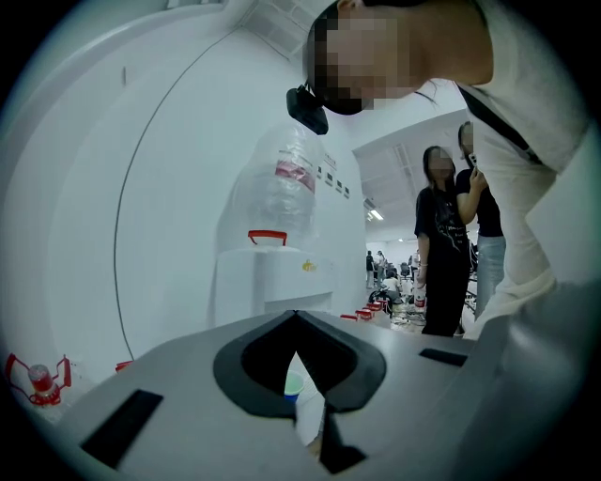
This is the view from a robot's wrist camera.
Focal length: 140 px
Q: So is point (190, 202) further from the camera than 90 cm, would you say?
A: no
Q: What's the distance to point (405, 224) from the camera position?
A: 506 cm
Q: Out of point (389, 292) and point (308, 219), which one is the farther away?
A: point (389, 292)
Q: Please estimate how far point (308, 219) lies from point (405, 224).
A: 634 cm
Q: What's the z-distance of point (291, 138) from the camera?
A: 46 cm
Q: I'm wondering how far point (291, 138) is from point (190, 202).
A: 42 cm
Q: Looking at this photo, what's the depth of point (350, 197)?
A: 124 cm
